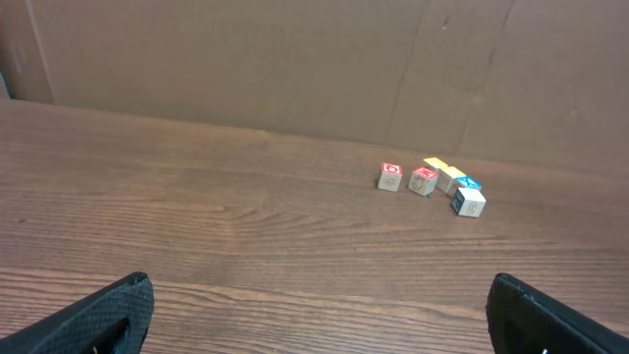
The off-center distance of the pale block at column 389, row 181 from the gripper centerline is 110 millimeters right.
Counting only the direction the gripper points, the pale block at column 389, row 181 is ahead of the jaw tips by 354 millimeters.
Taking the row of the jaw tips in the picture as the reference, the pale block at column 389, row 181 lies above it.
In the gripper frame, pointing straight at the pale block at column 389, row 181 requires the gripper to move down.
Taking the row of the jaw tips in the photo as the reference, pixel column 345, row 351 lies below it.
